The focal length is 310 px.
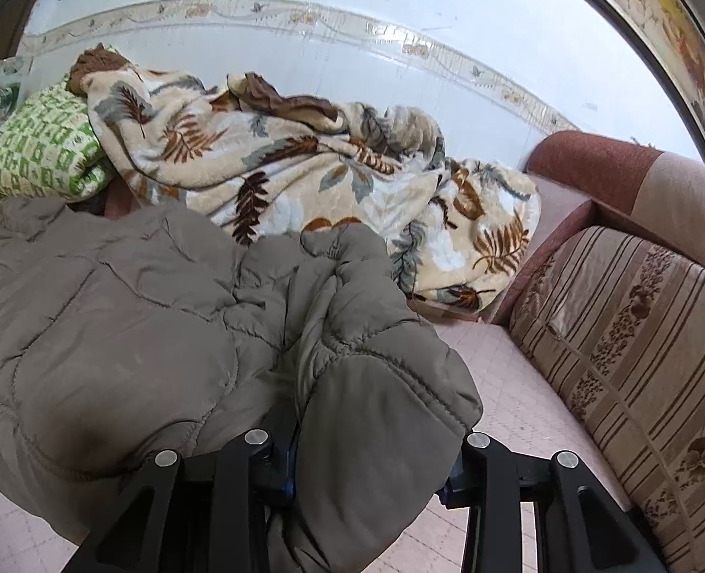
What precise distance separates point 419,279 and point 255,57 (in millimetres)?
669

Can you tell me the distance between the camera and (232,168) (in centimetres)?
44.2

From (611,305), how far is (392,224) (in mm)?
410

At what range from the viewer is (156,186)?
0.401 meters

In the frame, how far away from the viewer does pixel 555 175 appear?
63.7 centimetres

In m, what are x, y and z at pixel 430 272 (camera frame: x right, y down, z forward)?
(0.125, -0.022, 0.486)

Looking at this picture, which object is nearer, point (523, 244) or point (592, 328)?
point (592, 328)

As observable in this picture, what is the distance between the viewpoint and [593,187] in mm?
504

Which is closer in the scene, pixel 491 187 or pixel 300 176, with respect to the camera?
pixel 300 176

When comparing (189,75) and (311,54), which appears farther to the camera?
(311,54)

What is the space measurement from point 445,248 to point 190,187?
1.468ft

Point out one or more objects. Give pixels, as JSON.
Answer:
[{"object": "striped sofa cushion", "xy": [645, 354]}]

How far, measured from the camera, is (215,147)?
0.466m

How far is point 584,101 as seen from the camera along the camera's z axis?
2.184ft

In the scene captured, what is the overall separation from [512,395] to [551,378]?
0.454ft

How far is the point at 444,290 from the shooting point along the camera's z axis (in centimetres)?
49.1

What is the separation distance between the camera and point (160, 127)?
396 mm

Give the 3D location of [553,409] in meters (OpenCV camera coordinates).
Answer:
(0.327, 0.198, 0.395)
